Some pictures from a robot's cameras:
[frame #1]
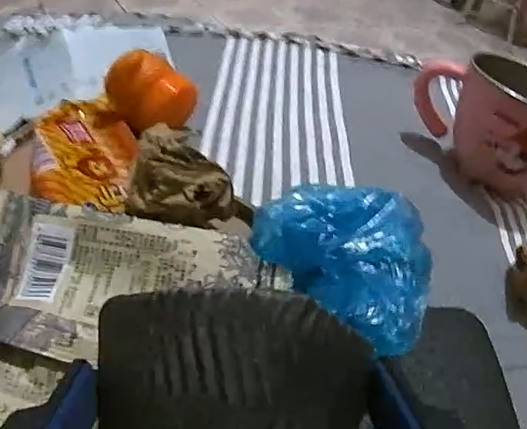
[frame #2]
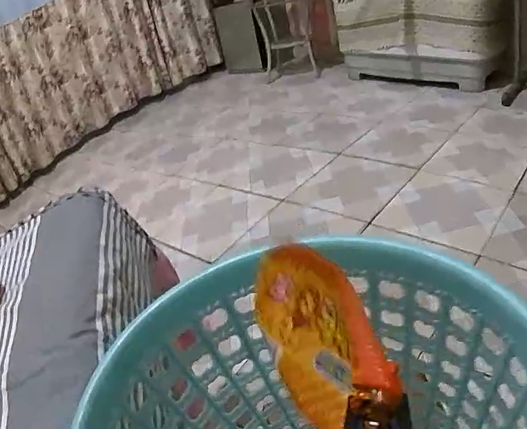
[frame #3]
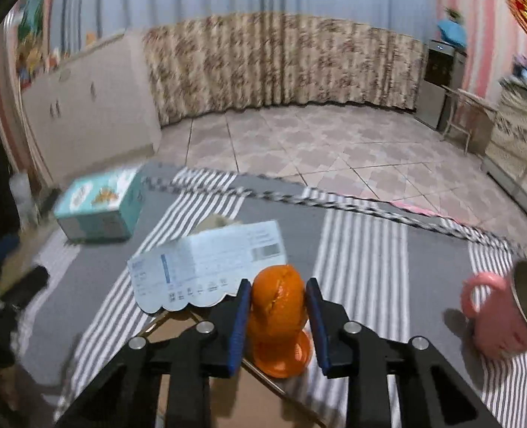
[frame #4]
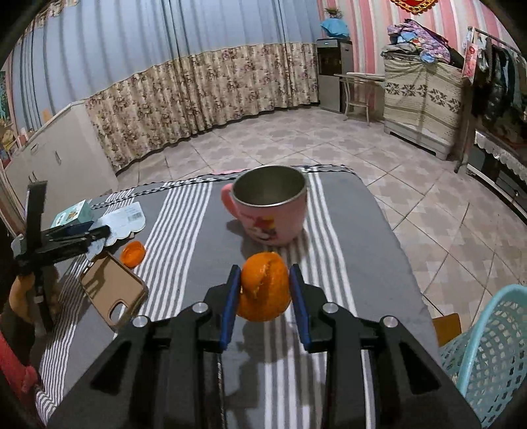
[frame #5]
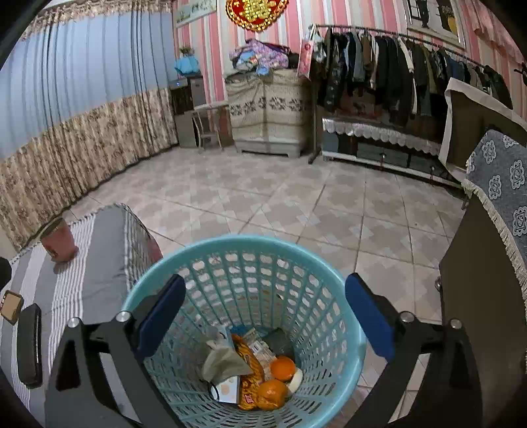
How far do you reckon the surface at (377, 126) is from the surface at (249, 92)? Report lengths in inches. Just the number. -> 48.3
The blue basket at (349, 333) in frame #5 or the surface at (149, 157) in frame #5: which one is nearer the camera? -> blue basket at (349, 333) in frame #5
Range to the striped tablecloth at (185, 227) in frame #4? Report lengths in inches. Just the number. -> 10.8
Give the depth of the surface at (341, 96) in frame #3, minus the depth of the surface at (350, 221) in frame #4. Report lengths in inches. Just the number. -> 71.9
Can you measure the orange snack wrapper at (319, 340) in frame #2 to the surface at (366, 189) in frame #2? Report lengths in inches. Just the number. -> 42.9
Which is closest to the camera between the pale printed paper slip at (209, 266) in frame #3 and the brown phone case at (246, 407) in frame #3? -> brown phone case
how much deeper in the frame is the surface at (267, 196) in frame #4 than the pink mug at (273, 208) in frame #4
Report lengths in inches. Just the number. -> 2.3
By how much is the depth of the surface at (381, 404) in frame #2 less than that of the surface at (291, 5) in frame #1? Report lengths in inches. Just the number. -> 70.6
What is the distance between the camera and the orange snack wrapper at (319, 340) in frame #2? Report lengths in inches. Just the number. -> 6.7
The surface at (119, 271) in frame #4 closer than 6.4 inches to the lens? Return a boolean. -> False
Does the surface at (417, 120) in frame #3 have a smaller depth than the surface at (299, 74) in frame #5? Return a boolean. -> False
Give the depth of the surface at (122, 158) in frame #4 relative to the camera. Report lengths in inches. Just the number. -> 68.0
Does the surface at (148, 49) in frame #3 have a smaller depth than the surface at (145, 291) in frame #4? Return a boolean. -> False
